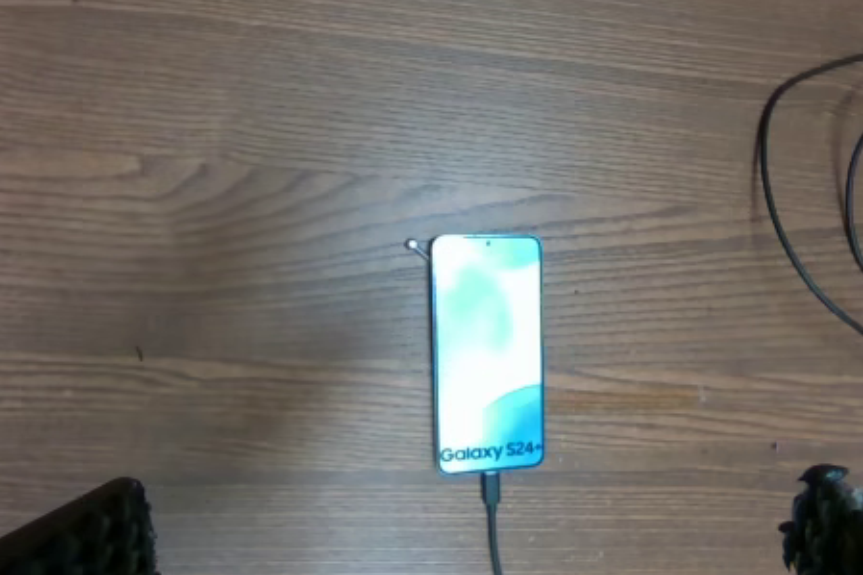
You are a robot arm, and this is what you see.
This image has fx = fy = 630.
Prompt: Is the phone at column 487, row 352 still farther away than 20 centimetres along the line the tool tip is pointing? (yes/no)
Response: Yes.

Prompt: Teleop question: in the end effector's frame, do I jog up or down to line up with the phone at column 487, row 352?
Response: Down.

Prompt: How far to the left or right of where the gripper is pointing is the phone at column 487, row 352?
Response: Right 2.2 centimetres.

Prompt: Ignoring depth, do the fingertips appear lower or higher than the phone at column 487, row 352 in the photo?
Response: Lower.

